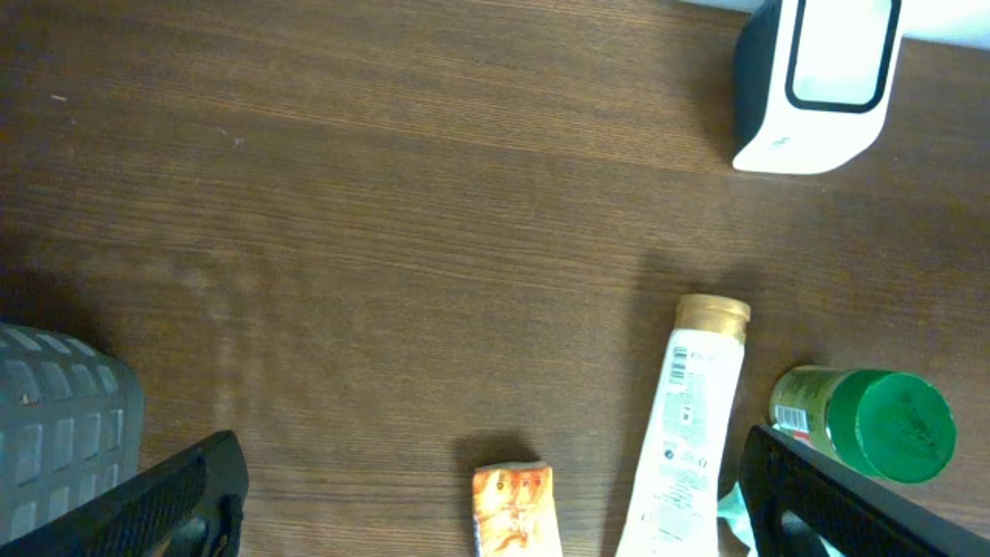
**gripper pushed 300 mm where it points... still short of the tube at 675,488?**
no

**Please tell me the depth of the orange packet as seen from the camera. (Unit: millimetres) Roughly is fine.**
326

**In the gripper's frame of reference, is the orange packet up or down from the jaws' axis, and how much (millimetres)? Roughly is fine.**
220 down

